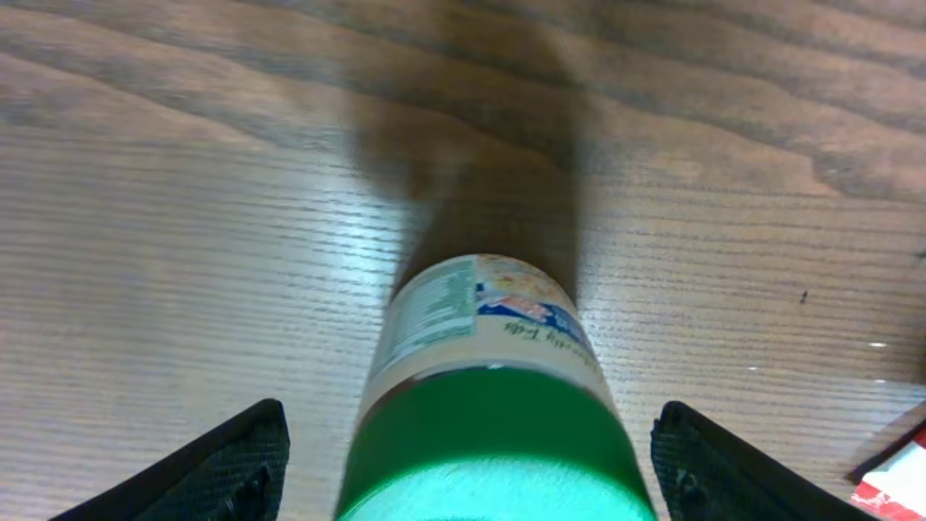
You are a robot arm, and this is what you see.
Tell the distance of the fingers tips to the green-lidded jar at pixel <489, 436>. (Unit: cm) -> I'd put it at 1.5 cm.
